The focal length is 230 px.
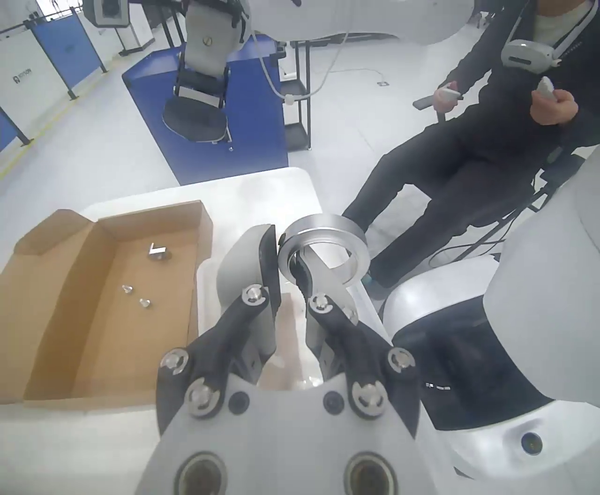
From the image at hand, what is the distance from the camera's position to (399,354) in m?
0.07

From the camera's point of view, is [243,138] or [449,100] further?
[243,138]

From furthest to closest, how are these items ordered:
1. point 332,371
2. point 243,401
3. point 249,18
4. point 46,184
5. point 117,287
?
point 46,184 > point 117,287 > point 249,18 > point 332,371 > point 243,401

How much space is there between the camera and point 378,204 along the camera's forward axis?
3.288ft

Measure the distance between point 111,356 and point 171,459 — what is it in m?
0.40

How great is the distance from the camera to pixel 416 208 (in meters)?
1.38

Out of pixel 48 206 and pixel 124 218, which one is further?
pixel 48 206

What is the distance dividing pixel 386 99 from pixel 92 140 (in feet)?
10.97

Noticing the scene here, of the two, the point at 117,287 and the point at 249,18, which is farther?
the point at 117,287

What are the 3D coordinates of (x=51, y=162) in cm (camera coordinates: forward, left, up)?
(220.8, 257.5, 90.8)

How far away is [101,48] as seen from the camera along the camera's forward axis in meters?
3.84

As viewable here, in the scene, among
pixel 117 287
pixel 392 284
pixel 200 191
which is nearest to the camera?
pixel 117 287

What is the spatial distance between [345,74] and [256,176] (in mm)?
3415

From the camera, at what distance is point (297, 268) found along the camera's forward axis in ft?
0.42

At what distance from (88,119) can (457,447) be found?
14.561ft

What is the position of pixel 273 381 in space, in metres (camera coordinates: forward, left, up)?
(0.301, 0.024, -0.182)

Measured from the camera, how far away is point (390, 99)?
96.37 inches

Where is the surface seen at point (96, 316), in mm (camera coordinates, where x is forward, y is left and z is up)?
(372, 337, -119)

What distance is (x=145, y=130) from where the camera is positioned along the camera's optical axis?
2.33m

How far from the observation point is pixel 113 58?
418.1cm

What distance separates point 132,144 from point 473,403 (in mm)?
3020

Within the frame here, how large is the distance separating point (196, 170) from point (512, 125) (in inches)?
53.37

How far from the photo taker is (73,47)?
3158mm
